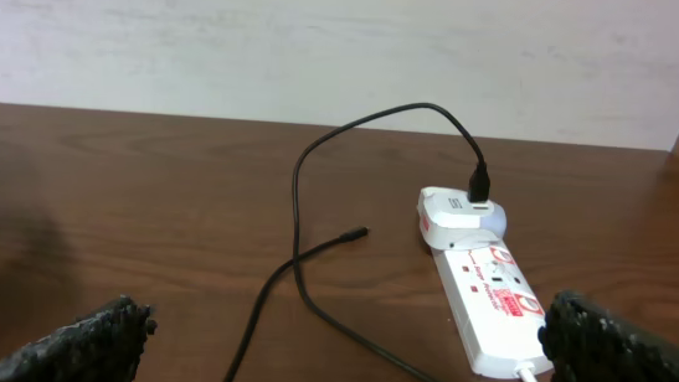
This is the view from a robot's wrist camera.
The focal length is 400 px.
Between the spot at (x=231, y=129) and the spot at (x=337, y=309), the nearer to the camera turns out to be the spot at (x=337, y=309).
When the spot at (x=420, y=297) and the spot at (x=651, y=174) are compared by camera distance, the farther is the spot at (x=651, y=174).
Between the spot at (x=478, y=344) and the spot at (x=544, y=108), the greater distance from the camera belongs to the spot at (x=544, y=108).
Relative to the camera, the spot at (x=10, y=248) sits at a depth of 34.7cm.
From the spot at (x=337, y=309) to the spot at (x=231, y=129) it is 36.5cm.
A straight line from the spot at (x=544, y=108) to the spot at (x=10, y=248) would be 67.6cm long.
